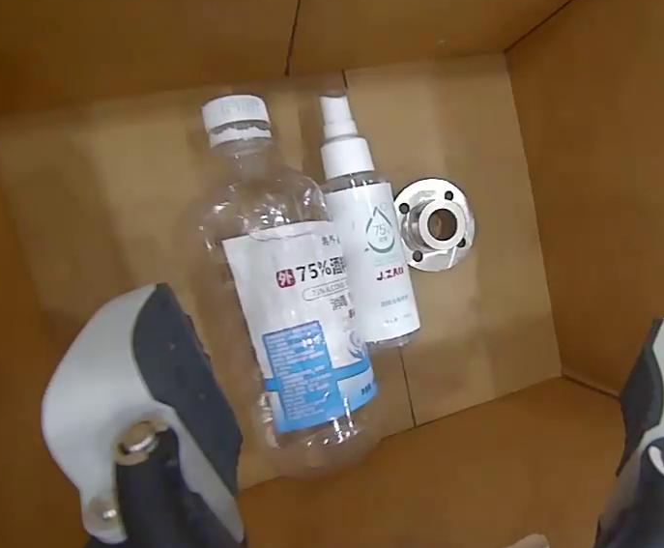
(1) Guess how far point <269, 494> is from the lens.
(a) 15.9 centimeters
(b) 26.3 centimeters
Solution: (b)
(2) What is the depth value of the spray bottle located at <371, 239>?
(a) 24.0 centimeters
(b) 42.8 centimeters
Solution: (a)
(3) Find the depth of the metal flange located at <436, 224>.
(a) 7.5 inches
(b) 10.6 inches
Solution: (b)
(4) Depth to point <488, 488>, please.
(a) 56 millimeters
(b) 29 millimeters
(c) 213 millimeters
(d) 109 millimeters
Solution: (c)
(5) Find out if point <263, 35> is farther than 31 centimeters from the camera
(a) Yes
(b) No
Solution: (b)
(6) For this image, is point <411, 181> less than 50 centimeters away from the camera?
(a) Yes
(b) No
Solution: (a)
